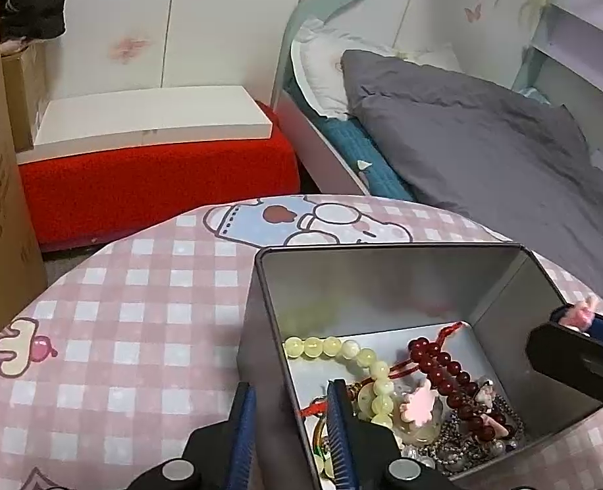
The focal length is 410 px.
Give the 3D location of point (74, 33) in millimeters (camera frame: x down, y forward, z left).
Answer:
(-638, 933, 643)

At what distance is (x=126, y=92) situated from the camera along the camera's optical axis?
3.659 ft

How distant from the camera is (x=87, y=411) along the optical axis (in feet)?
0.475

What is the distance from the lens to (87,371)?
15.8 cm

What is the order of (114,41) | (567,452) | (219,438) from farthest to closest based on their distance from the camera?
1. (114,41)
2. (567,452)
3. (219,438)

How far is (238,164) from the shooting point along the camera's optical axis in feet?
3.477

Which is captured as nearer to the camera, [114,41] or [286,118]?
[114,41]

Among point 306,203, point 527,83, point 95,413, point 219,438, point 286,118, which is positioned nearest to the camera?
point 219,438

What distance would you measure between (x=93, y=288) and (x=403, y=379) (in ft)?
0.547

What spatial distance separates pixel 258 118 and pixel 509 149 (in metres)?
0.715

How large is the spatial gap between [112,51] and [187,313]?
1.155 meters

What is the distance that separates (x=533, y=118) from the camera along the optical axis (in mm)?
1238

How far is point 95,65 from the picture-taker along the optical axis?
1032mm

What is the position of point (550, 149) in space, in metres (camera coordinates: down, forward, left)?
(-0.340, 1.154, -0.829)

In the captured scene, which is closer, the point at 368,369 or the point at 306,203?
the point at 368,369

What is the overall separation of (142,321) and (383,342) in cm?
12.4

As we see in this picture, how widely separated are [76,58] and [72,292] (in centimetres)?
113.4

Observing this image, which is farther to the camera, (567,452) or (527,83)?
(527,83)

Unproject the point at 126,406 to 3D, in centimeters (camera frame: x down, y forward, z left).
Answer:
(6.7, 15.1, 7.5)

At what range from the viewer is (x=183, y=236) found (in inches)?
9.23

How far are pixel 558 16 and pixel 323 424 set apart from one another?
6.640 feet

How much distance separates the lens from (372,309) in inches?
7.53

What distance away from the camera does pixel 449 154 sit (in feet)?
2.990
